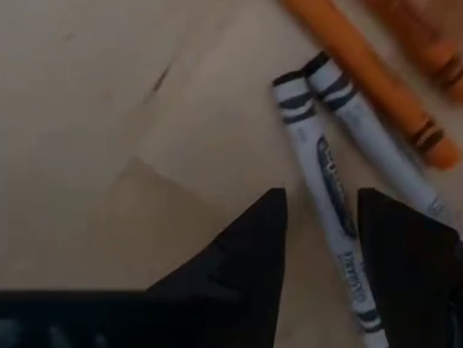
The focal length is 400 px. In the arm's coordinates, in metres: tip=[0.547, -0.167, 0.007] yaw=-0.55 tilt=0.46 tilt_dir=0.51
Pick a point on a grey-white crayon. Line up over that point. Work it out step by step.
Grey-white crayon: at (330, 188)
Spot straight below the gripper: (325, 209)
Offset right in the picture ≈ 0.000 m
Offset up in the picture ≈ 0.006 m
Picture right, in the arm's axes = (cos(yaw), sin(yaw)) = (cos(-0.55), sin(-0.55)) = (0.853, -0.523)
Picture up, in the arm's axes = (-sin(yaw), cos(yaw)) = (0.523, 0.853)
Move = offset right · picture right + offset up · picture up = 0.000 · (0.853, -0.523) + 0.006 · (0.523, 0.853) = (0.003, 0.005) m
Goal = tip + move = (0.547, -0.167) + (0.003, 0.005) = (0.550, -0.162) m
Distance to move = √(0.003² + 0.005²) = 0.006 m
Lined up already (within 0.02 m)? 0.006 < 0.02, so yes
